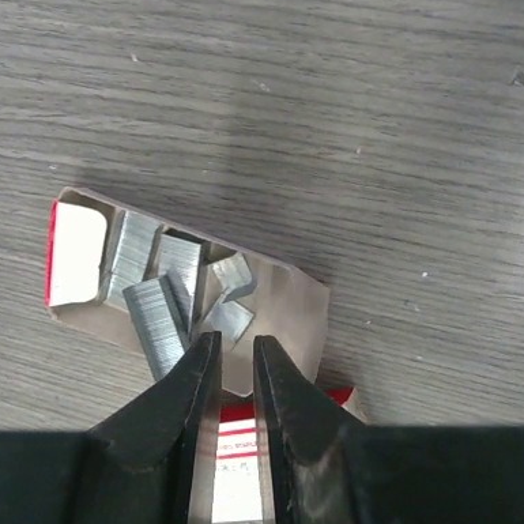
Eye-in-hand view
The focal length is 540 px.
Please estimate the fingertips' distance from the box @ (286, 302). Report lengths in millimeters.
19 millimeters.

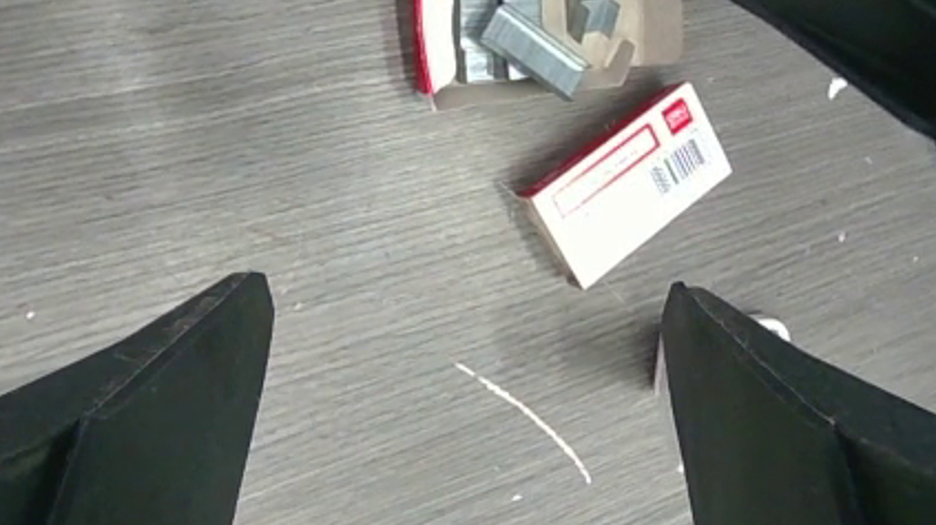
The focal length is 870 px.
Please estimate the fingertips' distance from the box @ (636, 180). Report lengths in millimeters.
147 millimeters.

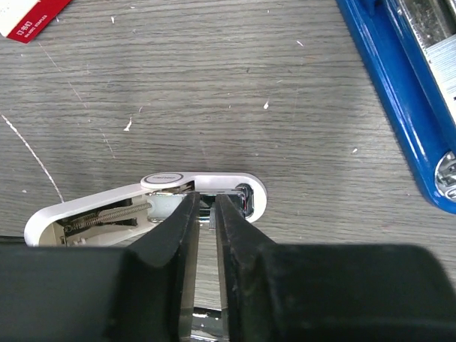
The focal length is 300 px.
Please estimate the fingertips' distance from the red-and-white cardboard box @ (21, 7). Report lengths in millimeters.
138 millimeters.

